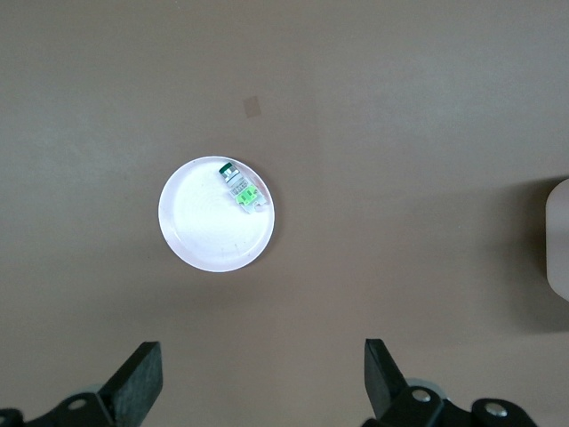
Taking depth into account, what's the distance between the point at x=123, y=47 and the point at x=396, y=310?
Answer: ~60.6 cm
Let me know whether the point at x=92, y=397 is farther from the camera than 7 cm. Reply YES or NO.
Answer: YES.
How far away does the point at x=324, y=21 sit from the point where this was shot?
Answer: Estimated at 51.0 cm.
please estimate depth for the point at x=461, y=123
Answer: I'd estimate 52.4 cm.
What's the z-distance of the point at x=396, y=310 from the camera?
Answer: Roughly 57.3 cm.
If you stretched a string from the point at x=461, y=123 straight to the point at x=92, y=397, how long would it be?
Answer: Close to 56.8 cm.
